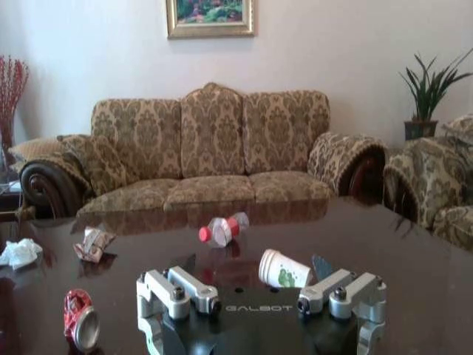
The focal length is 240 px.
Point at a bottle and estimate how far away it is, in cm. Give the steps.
Position in the image: (220, 231)
Edges: (207, 242), (244, 212)
Apparent size = sqrt((244 - 207)^2 + (242 - 212)^2) = 48 px
True size: about 14.0 cm
Distance = focal length * true size / apparent size = 240 * 14.0 / 48 = 70.0 cm
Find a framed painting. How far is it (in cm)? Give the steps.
Position in the image: (191, 18)
Edges: (167, 19), (253, 19)
Apparent size = 253 - 167 = 86 px
True size: about 76.9 cm
Distance = focal length * true size / apparent size = 240 * 76.9 / 86 = 214.6 cm
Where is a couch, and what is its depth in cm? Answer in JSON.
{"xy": [219, 144], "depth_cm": 199.0}
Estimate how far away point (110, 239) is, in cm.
70.8
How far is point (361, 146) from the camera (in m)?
1.428
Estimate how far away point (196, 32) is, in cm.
218.0
